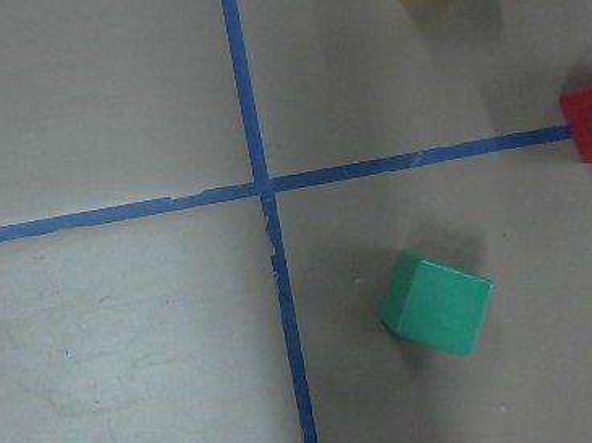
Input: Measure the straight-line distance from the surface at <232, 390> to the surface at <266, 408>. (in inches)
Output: 1.1in
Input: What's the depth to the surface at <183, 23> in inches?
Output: 19.0in
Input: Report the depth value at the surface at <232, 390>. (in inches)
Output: 20.5in
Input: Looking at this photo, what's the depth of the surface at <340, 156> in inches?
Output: 19.9in
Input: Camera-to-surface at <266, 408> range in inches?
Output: 20.7in
